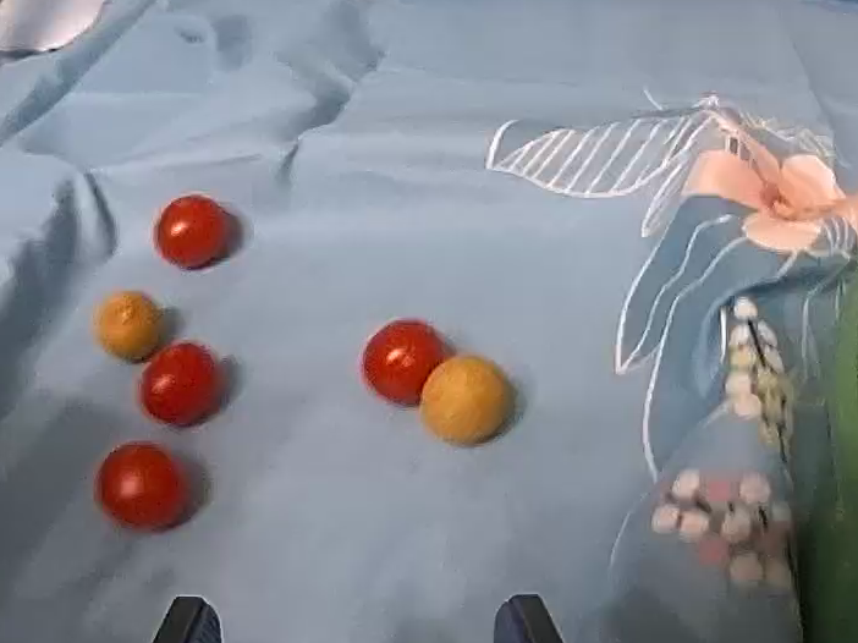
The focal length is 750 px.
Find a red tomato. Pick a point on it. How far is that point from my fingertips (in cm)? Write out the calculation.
Where the fingertips would meet: pixel (370, 627), depth ≈ 12.9 cm
Red tomato: pixel (397, 362), depth ≈ 22.9 cm
Forward = object depth - fingertip depth = 22.9 - 12.9 = 10.0 cm
Right of the fingertips ≈ 0.9 cm
Down from the fingertips ≈ -5.4 cm
Total distance = √(forward² + right² + down²) = √(10.0² + 0.9² + (-5.4)²) = 11.4 cm
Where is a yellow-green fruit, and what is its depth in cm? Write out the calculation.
Pixel: (465, 401)
Edge pixels: (433, 433), (498, 368)
Size in the image = √((498 - 433)² + (433 - 368)²) = 92 px
Actual size ≈ 2.7 cm
Distance from the camera = focal length · actual size / size in the image = 750 · 2.7 / 92 = 22.0 cm
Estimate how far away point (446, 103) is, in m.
0.343
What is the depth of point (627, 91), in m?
0.336
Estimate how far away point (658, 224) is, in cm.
25.8
